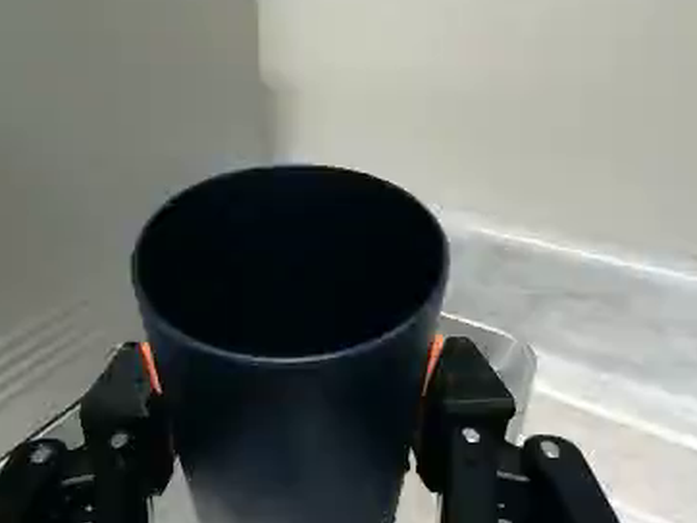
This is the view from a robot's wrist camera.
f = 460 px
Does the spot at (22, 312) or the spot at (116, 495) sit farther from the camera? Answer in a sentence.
Between the spot at (22, 312) and the spot at (116, 495), the greater distance from the camera belongs to the spot at (22, 312).

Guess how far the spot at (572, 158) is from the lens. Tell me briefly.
The spot at (572, 158) sits 34.8 centimeters from the camera.

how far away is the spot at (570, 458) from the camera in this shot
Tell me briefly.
The spot at (570, 458) is at a depth of 12.7 centimeters.

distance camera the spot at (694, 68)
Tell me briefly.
The spot at (694, 68) sits 29.7 centimeters from the camera.

